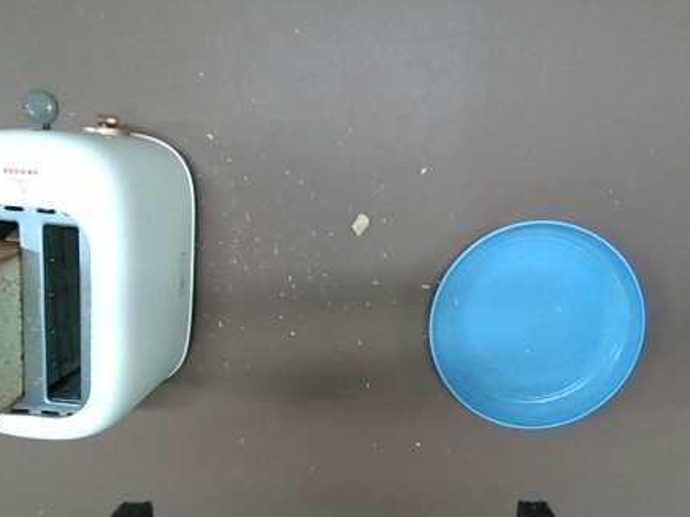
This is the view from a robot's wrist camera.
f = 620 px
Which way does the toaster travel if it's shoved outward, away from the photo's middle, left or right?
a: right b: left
b: left
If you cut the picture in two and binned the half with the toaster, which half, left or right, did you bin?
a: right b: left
b: left
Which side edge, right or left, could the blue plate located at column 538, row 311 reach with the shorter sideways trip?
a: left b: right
b: right
